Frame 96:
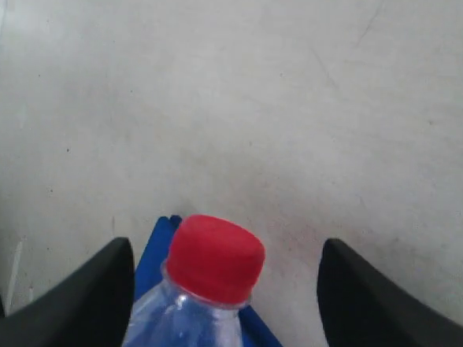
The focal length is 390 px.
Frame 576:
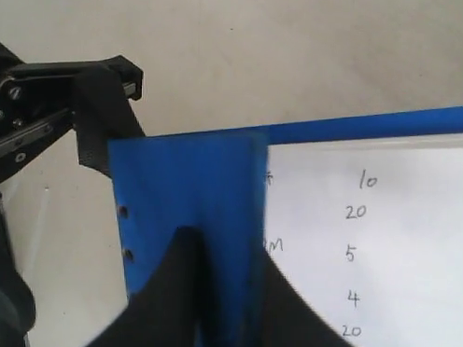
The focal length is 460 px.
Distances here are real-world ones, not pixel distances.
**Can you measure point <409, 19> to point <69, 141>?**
32 cm

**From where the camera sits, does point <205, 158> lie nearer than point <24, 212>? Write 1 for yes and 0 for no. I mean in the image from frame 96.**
1

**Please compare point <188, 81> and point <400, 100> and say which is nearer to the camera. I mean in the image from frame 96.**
Point <400, 100>

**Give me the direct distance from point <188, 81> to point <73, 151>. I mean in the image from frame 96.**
19 cm

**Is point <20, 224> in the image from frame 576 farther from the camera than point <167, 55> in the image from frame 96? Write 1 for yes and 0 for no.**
1

